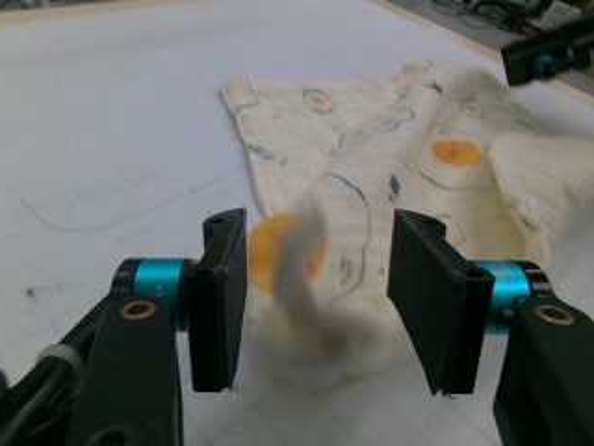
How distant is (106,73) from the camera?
273mm

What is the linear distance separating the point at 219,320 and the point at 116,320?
0.018 meters

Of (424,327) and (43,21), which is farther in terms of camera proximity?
(43,21)

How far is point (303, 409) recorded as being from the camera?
0.474 ft

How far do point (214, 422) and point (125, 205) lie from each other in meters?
0.111

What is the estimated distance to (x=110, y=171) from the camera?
207 millimetres

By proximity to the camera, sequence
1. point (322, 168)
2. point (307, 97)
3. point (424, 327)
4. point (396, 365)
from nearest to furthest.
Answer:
point (424, 327) < point (396, 365) < point (322, 168) < point (307, 97)

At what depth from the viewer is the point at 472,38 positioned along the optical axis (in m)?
2.648

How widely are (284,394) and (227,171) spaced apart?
0.126 meters

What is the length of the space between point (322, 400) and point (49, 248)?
12.9 cm

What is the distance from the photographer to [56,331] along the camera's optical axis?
0.471 feet

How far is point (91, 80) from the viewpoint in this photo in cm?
26.4

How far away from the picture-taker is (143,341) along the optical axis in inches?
2.36

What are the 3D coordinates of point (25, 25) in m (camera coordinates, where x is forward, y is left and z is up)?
(0.301, 0.212, 0.154)

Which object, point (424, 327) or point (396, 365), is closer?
point (424, 327)

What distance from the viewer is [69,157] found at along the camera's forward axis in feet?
0.684

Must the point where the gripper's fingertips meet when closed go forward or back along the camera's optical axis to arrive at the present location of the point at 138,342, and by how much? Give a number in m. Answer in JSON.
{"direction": "back", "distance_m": 0.053}

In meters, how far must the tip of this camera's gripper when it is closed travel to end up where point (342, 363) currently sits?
0.063

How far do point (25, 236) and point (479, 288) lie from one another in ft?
0.585

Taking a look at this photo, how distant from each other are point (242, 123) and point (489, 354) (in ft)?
0.627

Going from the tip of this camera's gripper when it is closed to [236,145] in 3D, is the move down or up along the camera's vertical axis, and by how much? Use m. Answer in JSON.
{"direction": "up", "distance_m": 0.054}

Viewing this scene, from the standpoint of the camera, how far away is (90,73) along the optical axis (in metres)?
0.269

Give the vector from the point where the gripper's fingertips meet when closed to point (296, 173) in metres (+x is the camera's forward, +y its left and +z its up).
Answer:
(0.125, 0.006, 0.035)

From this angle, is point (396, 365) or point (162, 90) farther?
point (162, 90)

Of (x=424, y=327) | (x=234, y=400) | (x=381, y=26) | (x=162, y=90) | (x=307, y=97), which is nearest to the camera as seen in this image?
(x=424, y=327)

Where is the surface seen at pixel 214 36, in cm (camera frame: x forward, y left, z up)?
(35.1, 7.3, 16.5)

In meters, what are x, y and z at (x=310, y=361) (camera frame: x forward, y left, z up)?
(0.155, -0.005, -0.053)
